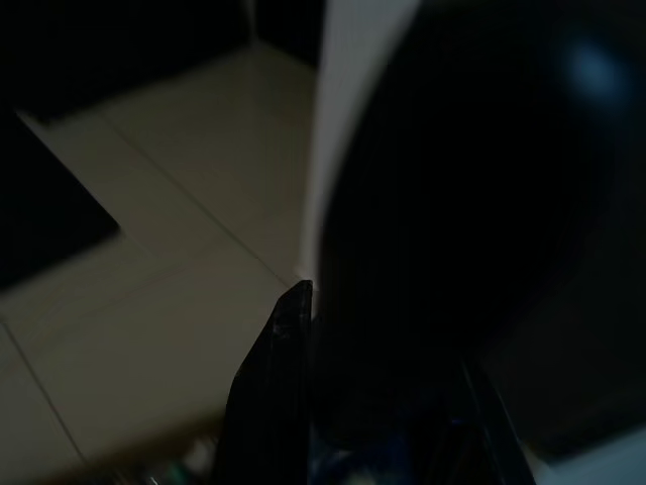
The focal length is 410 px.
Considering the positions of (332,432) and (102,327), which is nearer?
(332,432)

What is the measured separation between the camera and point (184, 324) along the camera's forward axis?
87.2cm

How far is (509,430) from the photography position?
6.8 cm

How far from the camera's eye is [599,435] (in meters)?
0.821

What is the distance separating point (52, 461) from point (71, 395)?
0.113 metres

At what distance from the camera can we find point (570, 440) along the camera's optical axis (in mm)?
837

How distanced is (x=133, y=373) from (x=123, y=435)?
11.5 centimetres

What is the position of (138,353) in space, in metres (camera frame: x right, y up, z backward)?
(-0.378, -0.222, -0.824)

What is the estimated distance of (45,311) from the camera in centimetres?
86.7

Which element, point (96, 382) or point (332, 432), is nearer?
point (332, 432)

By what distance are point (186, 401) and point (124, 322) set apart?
21.6 cm

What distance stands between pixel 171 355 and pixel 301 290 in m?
0.832

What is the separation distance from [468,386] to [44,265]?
108.8cm

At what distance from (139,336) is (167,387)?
12.2cm

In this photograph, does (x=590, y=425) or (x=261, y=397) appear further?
(x=590, y=425)

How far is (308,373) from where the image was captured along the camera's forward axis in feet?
0.237

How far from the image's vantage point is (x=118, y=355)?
0.818m

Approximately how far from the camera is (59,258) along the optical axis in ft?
3.103

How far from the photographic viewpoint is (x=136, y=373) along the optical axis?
0.809 metres

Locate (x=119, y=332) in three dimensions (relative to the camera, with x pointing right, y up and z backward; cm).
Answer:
(-42.5, -18.4, -83.9)

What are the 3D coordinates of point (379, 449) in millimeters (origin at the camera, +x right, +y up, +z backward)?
(11, -39, -77)
